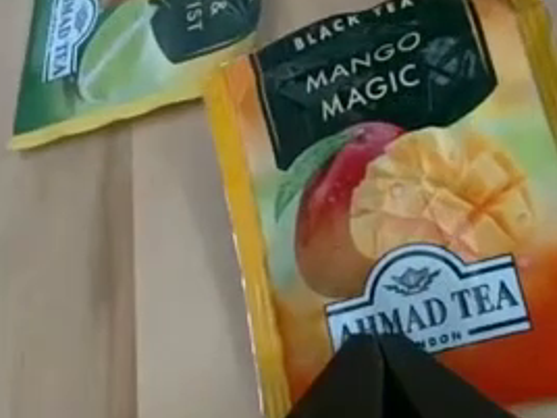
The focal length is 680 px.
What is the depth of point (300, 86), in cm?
10.5
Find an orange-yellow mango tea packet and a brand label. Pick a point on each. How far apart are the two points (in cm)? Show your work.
Orange-yellow mango tea packet: pixel (427, 181), depth ≈ 9.4 cm
Brand label: pixel (406, 315), depth ≈ 9.0 cm
Difference in the image plane ≈ 1.8 cm
Depth difference = 9.4 - 9.0 = 0.4 cm
Total distance = √(difference in the image plane² + depth difference²) = √(1.8² + 0.4²) = 1.8 cm
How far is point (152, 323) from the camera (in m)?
0.108
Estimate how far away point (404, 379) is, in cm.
8.7
